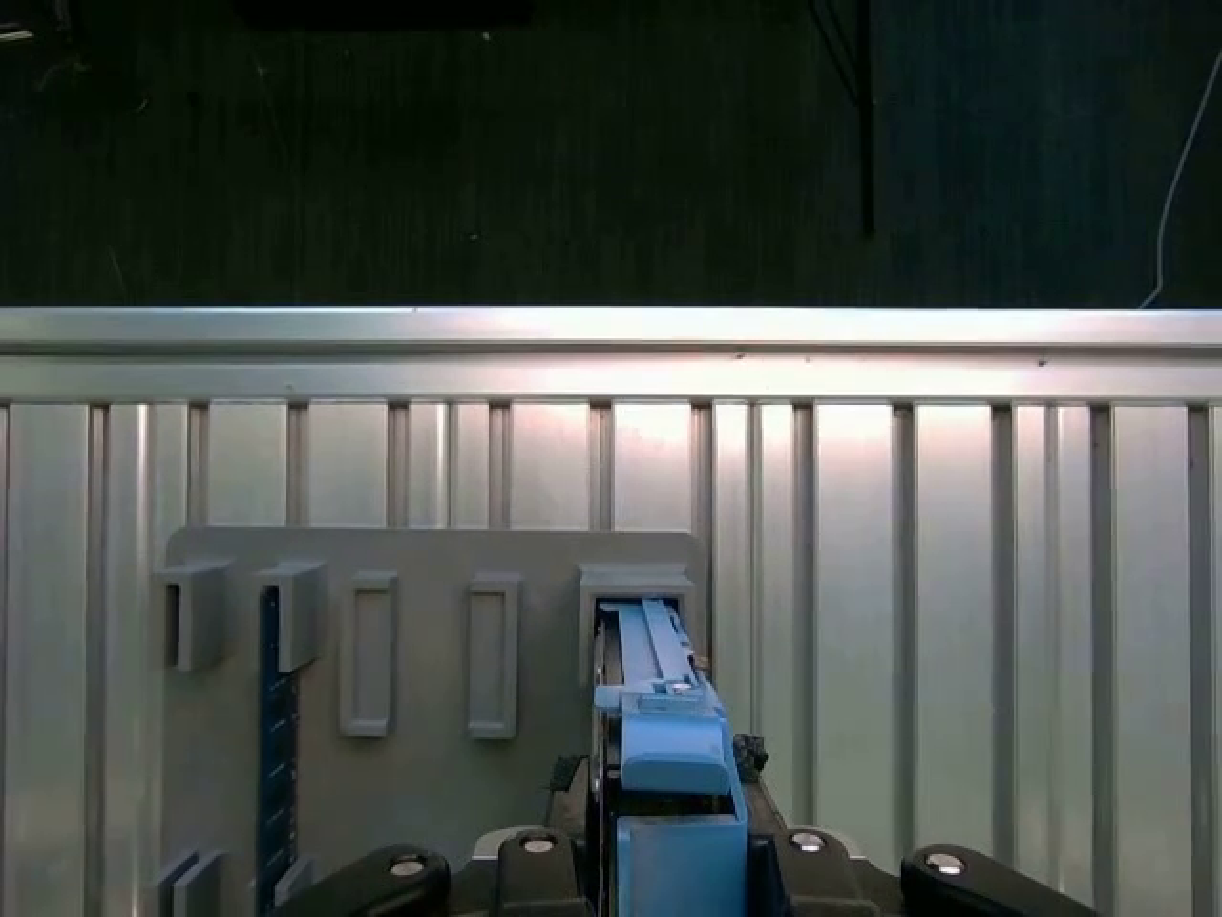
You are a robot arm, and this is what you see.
To grasp the grey holder block at x=493, y=593, what opening width is needed?
A: 3.4 cm B: 12.6 cm C: 6.6 cm D: 1.8 cm
=> D: 1.8 cm
How long is the grey holder block at x=493, y=593 please?
A: 1.5 cm B: 3.0 cm C: 6.0 cm
=> C: 6.0 cm
The grey holder block at x=493, y=593 — depth?
A: 27.9 cm B: 49.5 cm
=> A: 27.9 cm
